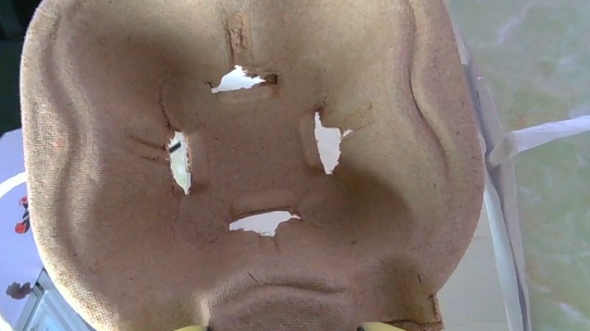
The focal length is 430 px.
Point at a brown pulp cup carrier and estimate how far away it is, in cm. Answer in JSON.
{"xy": [242, 145], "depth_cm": 11.4}
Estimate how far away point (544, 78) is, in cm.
34.7
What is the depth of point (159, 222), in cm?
10.3
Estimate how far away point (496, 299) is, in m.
0.337
